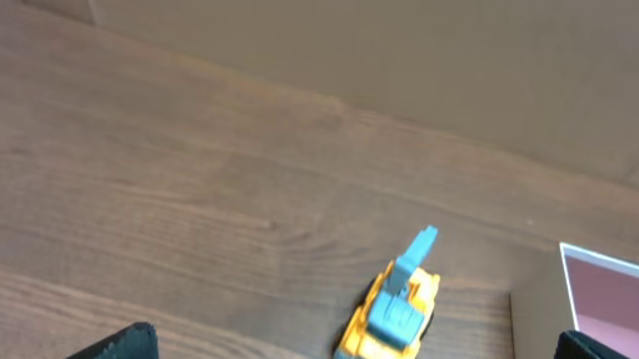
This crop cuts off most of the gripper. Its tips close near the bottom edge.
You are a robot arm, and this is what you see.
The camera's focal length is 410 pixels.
Question: how far to the toy truck at (377, 349) from gripper tips in each direction
I need it in cm.
Answer: right by 1.4, down by 16.2 and forward by 15.3

